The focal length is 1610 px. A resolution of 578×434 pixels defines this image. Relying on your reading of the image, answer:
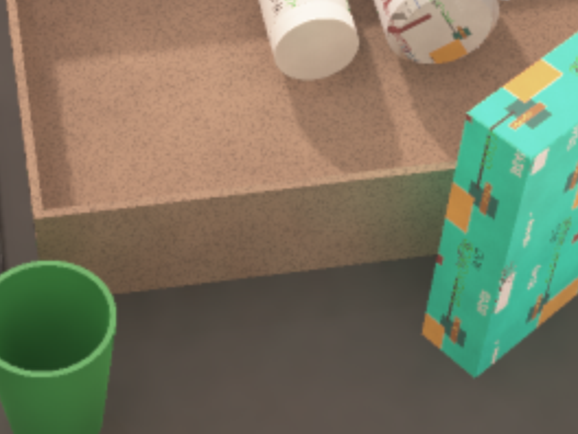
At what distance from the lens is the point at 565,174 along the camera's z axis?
78.3 centimetres

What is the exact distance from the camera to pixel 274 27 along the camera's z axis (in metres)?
0.984

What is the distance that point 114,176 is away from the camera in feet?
3.120

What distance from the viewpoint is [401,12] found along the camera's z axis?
3.205 ft

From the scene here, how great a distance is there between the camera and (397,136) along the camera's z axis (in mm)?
982

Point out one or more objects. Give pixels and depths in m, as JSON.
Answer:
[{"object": "box", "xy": [533, 196], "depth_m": 0.769}]
